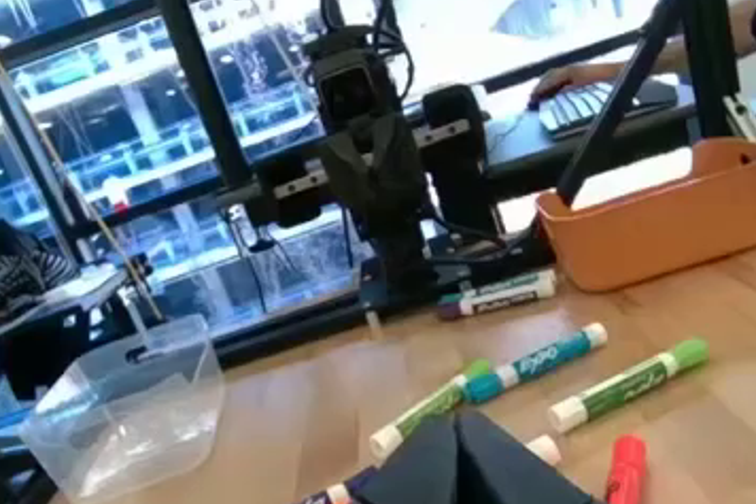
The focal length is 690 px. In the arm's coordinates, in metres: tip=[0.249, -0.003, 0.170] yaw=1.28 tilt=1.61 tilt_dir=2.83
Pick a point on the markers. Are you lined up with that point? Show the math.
Markers: pixel (621, 383)
Going straight down, the gripper lands: below the image
Offset right in the image ~ 0.094 m
Offset up in the image ~ 0.314 m
Image right, in the arm's axes = (cos(yaw), sin(yaw)) = (cos(1.28), sin(1.28)) = (0.287, 0.958)
Image up, in the arm's axes = (-sin(yaw), cos(yaw)) = (-0.958, 0.287)
Move = offset right * image right + offset up * image up = 0.094 * (0.287, 0.958) + 0.314 * (-0.958, 0.287) = (-0.274, 0.180) m
Target = tip + move = (0.249, -0.003) + (-0.274, 0.180) = (-0.025, 0.177) m
Distance to move = sqrt((-0.274)**2 + 0.180**2) = 0.328 m
Lined up (within 0.02 m)? 0.328 >= 0.02, so no
